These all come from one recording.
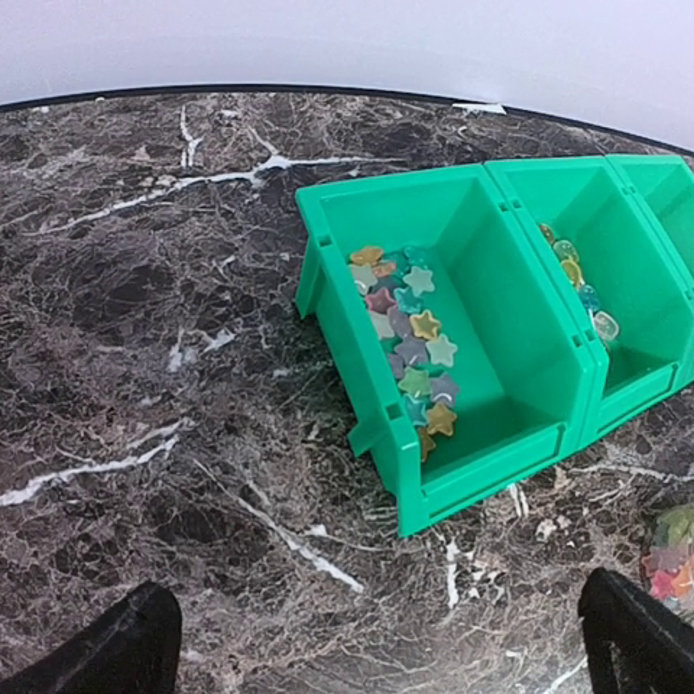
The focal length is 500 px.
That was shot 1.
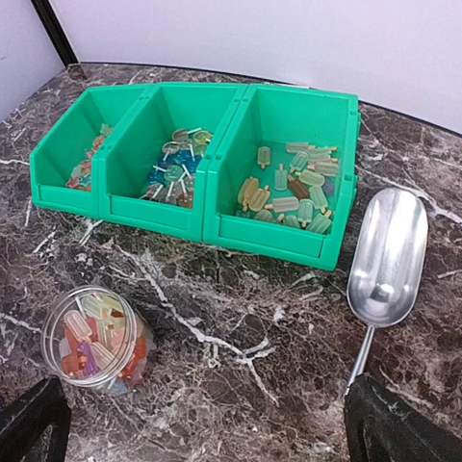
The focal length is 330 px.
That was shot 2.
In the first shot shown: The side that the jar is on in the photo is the right.
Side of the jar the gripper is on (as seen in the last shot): right
